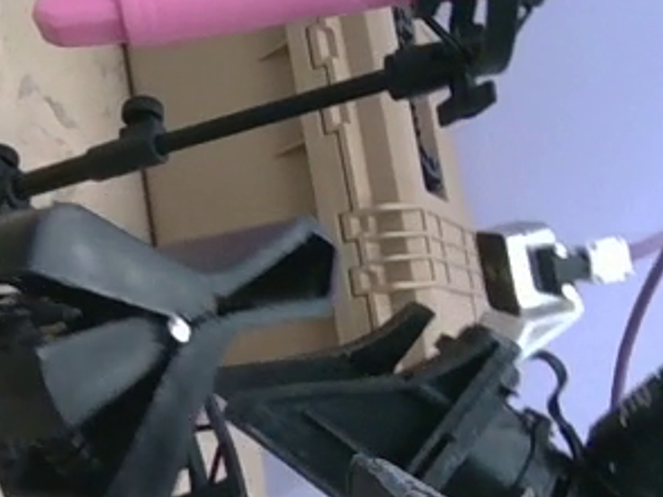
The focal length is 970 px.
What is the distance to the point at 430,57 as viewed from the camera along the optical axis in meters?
0.427

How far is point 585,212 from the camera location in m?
0.893

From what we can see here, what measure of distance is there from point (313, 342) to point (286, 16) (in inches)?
15.33

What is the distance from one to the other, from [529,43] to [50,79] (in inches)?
17.48

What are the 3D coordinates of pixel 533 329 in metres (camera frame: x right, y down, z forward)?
(0.090, 0.039, 0.481)

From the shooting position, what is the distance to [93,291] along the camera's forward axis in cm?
14.1

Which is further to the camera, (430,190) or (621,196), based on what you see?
(621,196)

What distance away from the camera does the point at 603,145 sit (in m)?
0.894

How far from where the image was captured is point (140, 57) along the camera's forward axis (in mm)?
798

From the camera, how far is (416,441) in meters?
0.441

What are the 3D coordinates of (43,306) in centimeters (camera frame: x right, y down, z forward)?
(-4.3, 0.9, 14.1)

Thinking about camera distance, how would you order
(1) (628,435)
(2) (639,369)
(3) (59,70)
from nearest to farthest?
(1) (628,435), (3) (59,70), (2) (639,369)

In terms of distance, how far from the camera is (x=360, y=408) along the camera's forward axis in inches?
17.06

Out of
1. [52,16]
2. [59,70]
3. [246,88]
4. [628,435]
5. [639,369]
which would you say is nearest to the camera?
[52,16]

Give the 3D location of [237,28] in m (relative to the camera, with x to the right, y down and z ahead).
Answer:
(-0.035, -0.079, 0.355)

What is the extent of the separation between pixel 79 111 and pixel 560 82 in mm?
429

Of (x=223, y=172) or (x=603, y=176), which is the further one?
(x=603, y=176)

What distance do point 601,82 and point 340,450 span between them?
1.848 feet

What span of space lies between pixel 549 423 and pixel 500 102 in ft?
1.589

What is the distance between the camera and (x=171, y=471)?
150 millimetres

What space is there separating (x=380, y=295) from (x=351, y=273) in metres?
0.025

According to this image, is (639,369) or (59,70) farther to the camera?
(639,369)

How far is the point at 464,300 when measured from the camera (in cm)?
80.3
